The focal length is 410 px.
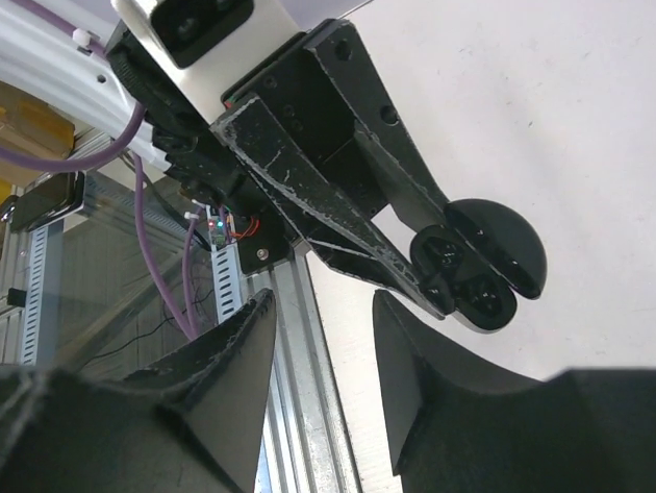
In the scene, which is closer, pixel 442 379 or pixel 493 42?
pixel 442 379

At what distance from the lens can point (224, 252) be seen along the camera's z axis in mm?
523

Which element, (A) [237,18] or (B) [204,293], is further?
(B) [204,293]

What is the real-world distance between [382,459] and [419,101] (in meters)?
0.381

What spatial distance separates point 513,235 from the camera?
14.4cm

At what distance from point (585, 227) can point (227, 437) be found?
378mm

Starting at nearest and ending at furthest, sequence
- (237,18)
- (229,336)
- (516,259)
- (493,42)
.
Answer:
1. (229,336)
2. (516,259)
3. (237,18)
4. (493,42)

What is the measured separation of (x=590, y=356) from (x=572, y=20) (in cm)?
34.9

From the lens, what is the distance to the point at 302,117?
0.601ft

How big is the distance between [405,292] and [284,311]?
0.293 m

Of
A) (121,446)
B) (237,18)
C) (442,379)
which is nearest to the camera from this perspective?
(121,446)

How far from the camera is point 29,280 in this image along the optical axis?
26.27 inches

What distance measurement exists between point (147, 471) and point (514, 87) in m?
0.482

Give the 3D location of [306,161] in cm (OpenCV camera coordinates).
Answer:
(-0.9, -3.6, 17.0)

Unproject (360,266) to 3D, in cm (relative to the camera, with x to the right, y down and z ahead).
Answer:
(1.6, 1.0, 20.4)

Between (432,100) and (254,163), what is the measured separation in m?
0.361

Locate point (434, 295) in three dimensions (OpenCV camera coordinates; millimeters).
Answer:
(43, 20, 164)

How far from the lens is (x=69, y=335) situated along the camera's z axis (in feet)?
2.064

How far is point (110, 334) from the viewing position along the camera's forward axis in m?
0.649

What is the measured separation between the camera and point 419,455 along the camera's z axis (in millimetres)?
75

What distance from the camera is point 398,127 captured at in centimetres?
17.5

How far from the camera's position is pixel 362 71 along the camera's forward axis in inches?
6.69

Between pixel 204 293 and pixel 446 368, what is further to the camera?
pixel 204 293
